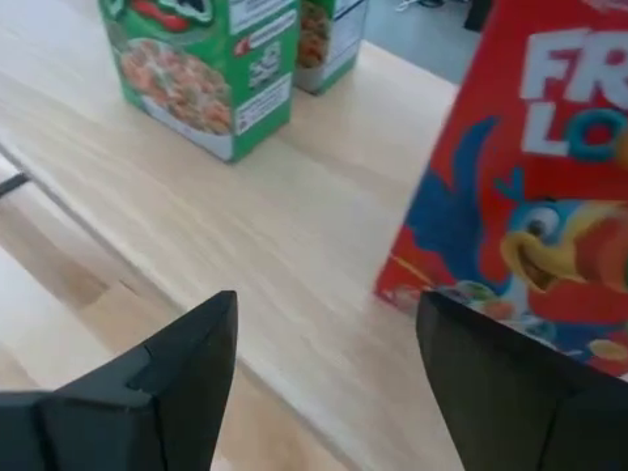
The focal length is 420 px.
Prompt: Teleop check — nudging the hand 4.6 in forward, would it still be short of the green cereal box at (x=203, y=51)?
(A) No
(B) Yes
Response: (A) No

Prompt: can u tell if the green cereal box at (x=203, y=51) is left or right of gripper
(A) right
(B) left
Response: (B) left

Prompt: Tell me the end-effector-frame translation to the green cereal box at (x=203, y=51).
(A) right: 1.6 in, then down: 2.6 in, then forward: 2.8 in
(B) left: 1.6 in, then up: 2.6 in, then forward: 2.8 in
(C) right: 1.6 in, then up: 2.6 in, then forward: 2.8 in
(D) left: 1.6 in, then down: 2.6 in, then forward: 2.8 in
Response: (B) left: 1.6 in, then up: 2.6 in, then forward: 2.8 in

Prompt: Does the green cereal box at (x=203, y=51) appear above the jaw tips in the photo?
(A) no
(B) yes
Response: (B) yes

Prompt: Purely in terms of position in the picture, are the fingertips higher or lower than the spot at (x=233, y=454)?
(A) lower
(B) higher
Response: (B) higher

